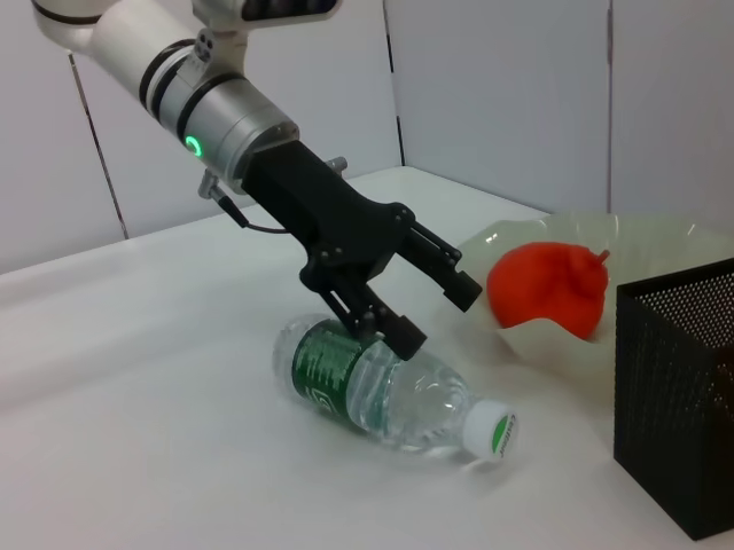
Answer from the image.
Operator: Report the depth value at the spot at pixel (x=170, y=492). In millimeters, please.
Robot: About 435 mm
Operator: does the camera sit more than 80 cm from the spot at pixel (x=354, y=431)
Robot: No
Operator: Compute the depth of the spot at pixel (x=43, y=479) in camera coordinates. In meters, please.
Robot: About 0.462 m
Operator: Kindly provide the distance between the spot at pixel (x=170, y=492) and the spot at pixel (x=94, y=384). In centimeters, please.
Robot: About 17.4 cm
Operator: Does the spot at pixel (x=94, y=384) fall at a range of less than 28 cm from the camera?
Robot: No
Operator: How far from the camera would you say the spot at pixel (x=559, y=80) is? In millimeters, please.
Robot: About 701 mm
